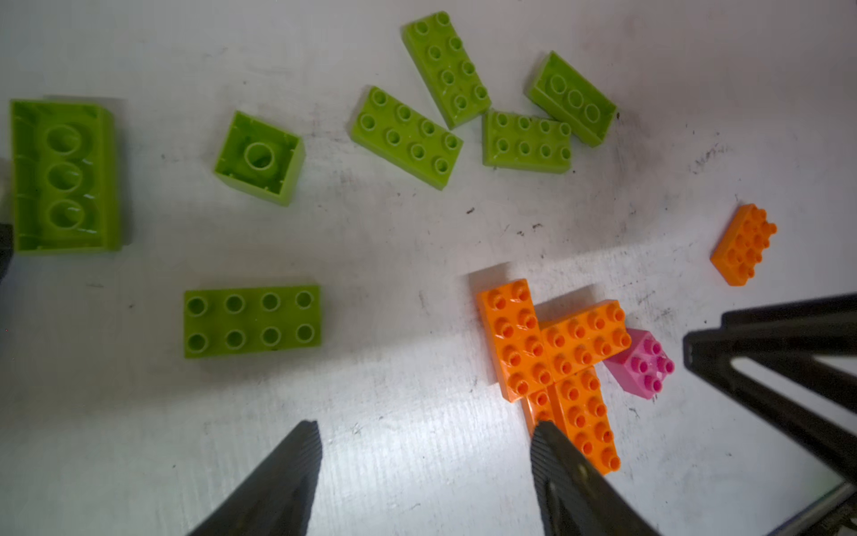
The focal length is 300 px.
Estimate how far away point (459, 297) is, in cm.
19.0
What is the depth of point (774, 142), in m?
0.280
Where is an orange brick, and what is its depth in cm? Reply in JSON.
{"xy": [745, 240], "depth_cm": 24.3}
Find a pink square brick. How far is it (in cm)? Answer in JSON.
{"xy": [641, 367], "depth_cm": 19.8}
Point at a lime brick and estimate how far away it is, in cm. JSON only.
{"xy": [433, 41], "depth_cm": 18.5}
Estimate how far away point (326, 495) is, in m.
0.163
